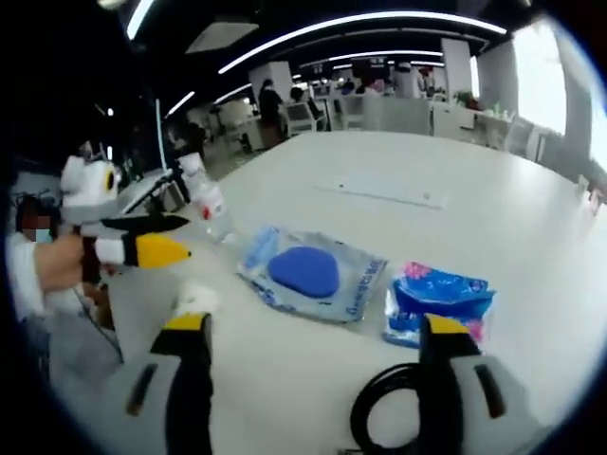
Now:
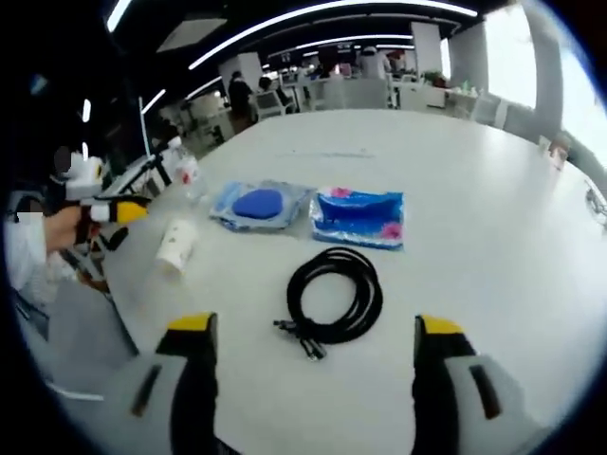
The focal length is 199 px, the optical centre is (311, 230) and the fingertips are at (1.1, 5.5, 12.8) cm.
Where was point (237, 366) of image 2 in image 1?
out of view
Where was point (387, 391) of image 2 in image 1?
out of view
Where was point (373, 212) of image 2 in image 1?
[458, 309]
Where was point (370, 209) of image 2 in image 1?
[457, 306]
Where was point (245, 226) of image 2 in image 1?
[288, 305]
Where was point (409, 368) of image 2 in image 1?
out of view
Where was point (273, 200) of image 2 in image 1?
[326, 269]
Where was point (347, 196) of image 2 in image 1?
[424, 278]
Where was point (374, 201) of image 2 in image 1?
[462, 296]
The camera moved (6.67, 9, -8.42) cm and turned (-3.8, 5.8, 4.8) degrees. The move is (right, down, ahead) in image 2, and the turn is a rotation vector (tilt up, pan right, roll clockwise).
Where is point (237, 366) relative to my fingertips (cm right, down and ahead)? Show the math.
Match in image 1: out of view, so can't triangulate
Depth by eye ≈ 16.8 cm
Right of the camera ≈ -8.1 cm
Down from the camera ≈ 14.8 cm
From the fingertips = (right, down, depth) − fingertips = (-8.1, 14.8, 16.8) − (1.1, 5.5, 12.8) = (-9.2, 9.3, 4.0) cm
Would closing now pinch that exact spot? no
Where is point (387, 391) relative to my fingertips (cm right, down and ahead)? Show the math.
Match in image 1: out of view, so can't triangulate
Depth by eye ≈ 12.6 cm
Right of the camera ≈ 6.9 cm
Down from the camera ≈ 14.7 cm
From the fingertips = (right, down, depth) − fingertips = (6.9, 14.7, 12.6) − (1.1, 5.5, 12.8) = (5.8, 9.2, -0.2) cm
Would closing now pinch that exact spot? no
